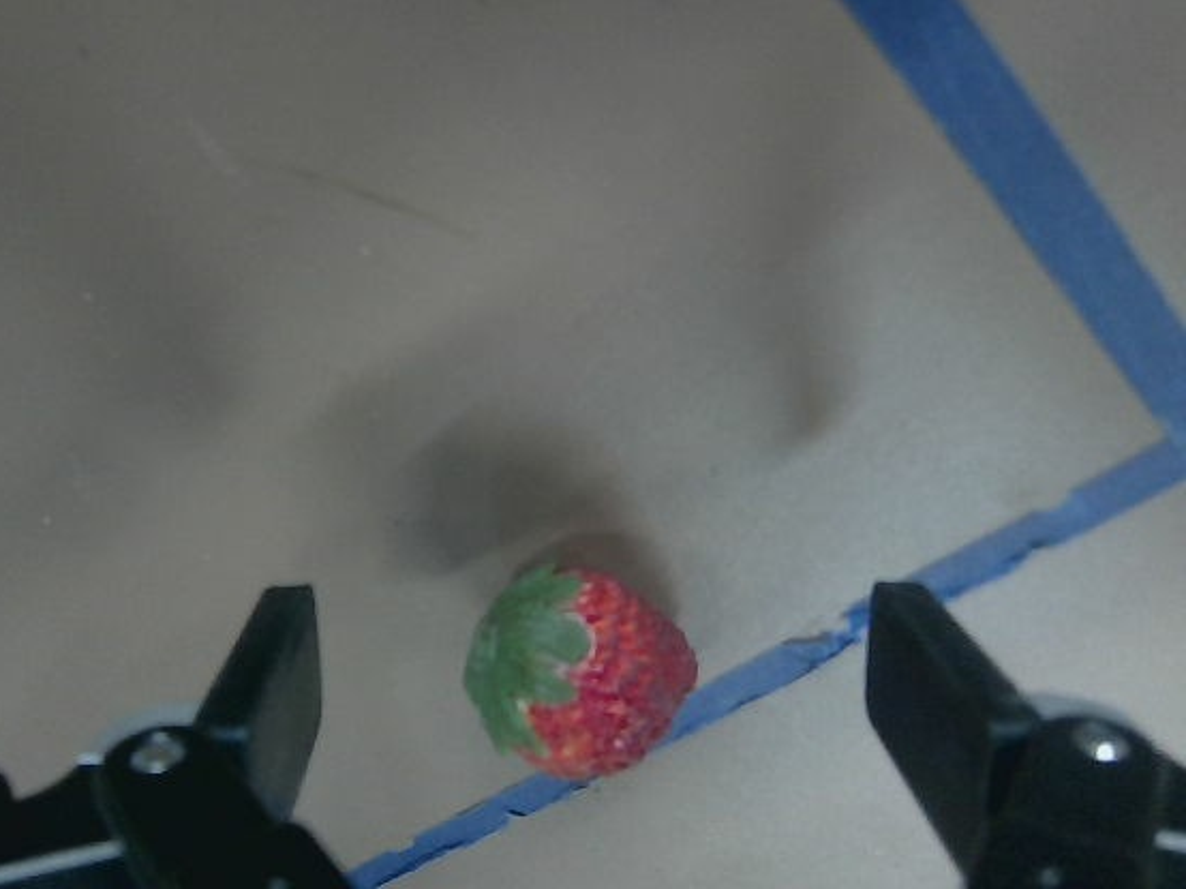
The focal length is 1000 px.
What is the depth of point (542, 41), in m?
0.118
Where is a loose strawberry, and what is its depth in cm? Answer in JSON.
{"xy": [581, 673], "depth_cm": 14.6}
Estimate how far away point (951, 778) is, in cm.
11.4
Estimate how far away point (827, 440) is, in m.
0.150
